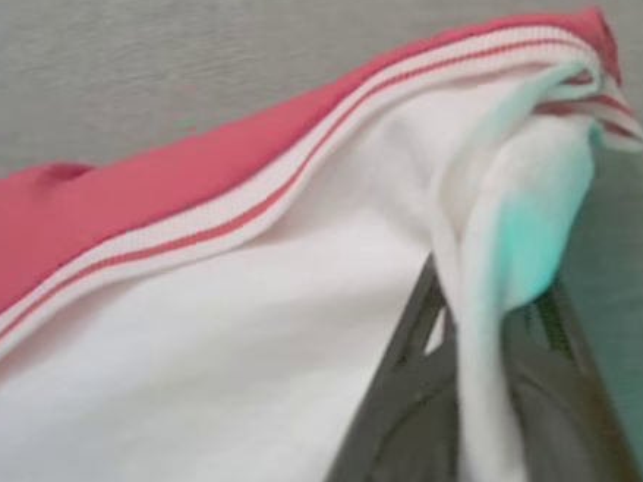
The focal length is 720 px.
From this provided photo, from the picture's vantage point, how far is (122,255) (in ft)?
0.496

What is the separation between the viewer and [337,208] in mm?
131

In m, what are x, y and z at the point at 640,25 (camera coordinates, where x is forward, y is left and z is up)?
(0.178, -0.084, 0.057)

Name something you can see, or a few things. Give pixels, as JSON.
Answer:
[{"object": "white cloth", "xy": [126, 349]}]

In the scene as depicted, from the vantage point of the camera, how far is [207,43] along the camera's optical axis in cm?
23.3

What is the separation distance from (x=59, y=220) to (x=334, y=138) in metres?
0.083

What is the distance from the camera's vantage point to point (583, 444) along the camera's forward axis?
6.5cm

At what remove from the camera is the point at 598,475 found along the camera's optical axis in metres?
0.062

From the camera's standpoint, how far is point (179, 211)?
0.521 feet

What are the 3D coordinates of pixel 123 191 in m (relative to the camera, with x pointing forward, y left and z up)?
(0.179, 0.044, 0.012)

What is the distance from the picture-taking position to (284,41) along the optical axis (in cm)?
22.1

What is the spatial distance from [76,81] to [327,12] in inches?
3.22

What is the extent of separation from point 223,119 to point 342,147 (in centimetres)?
8.5

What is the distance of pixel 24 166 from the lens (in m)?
0.227
